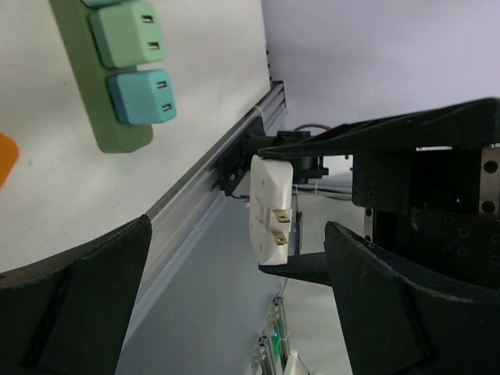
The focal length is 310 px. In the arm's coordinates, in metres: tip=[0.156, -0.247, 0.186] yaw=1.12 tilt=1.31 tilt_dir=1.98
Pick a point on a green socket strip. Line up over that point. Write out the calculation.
Green socket strip: at (115, 137)
Spot straight below the gripper: (13, 205)
Gap right in the image ~ 0.069 m
Gap up in the image ~ 0.055 m
Image right, in the arm's axes = (cos(yaw), sin(yaw)) = (cos(1.12), sin(1.12)) = (0.436, 0.900)
Image up, in the arm's axes = (-sin(yaw), cos(yaw)) = (-0.900, 0.436)
Move = gap right * image right + gap up * image up = 0.069 * (0.436, 0.900) + 0.055 * (-0.900, 0.436) = (-0.019, 0.086) m
Target = tip + move = (0.156, -0.247) + (-0.019, 0.086) = (0.137, -0.161) m
Distance to move = sqrt((-0.019)**2 + 0.086**2) = 0.088 m
Already lined up (within 0.02 m)? 0.088 >= 0.02, so no
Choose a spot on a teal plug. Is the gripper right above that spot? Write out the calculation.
Teal plug: at (143, 98)
Spot straight below the gripper: (13, 205)
Gap right in the image ~ 0.057 m
Gap up in the image ~ 0.083 m
Image right, in the arm's axes = (cos(yaw), sin(yaw)) = (cos(1.12), sin(1.12)) = (0.436, 0.900)
Image up, in the arm's axes = (-sin(yaw), cos(yaw)) = (-0.900, 0.436)
Move = gap right * image right + gap up * image up = 0.057 * (0.436, 0.900) + 0.083 * (-0.900, 0.436) = (-0.050, 0.087) m
Target = tip + move = (0.156, -0.247) + (-0.050, 0.087) = (0.106, -0.160) m
Distance to move = sqrt((-0.050)**2 + 0.087**2) = 0.100 m
Lined up (within 0.02 m)? 0.100 >= 0.02, so no
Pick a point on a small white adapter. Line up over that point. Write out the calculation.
Small white adapter: at (271, 176)
Spot straight below the gripper: (13, 205)
Gap right in the image ~ 0.028 m
Gap up in the image ~ 0.025 m
Image right, in the arm's axes = (cos(yaw), sin(yaw)) = (cos(1.12), sin(1.12)) = (0.436, 0.900)
Image up, in the arm's axes = (-sin(yaw), cos(yaw)) = (-0.900, 0.436)
Move = gap right * image right + gap up * image up = 0.028 * (0.436, 0.900) + 0.025 * (-0.900, 0.436) = (-0.010, 0.036) m
Target = tip + move = (0.156, -0.247) + (-0.010, 0.036) = (0.146, -0.211) m
Distance to move = sqrt((-0.010)**2 + 0.036**2) = 0.037 m
Already lined up (within 0.02 m)? 0.037 >= 0.02, so no
